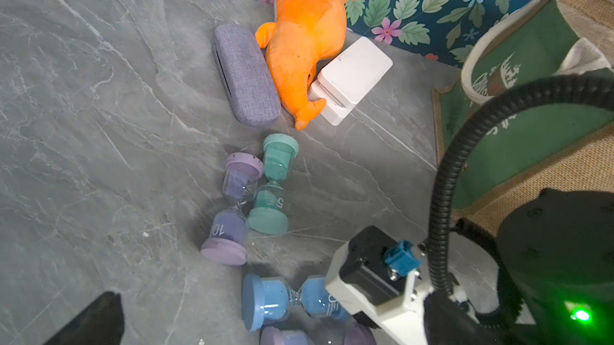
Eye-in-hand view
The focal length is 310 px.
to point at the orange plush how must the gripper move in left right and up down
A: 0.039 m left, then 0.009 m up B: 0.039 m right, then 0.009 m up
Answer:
B: 0.039 m right, then 0.009 m up
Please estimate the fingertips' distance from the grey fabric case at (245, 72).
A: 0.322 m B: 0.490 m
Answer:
A: 0.322 m
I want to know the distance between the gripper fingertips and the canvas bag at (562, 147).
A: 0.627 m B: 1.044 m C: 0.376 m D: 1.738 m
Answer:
C: 0.376 m
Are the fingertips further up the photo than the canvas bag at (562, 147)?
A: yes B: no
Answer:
B: no
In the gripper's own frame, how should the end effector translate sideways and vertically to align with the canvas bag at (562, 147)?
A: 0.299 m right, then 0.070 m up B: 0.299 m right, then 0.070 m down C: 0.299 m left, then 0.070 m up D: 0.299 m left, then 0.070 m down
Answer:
B: 0.299 m right, then 0.070 m down
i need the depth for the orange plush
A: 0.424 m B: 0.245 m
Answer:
A: 0.424 m
